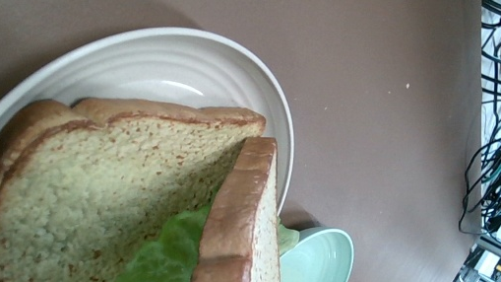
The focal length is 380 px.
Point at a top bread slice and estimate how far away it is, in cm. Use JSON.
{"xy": [85, 179], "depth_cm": 16.7}
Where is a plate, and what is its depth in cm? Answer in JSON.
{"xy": [194, 68], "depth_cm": 19.7}
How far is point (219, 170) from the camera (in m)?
0.211
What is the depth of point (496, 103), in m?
0.629
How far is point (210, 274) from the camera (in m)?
0.124
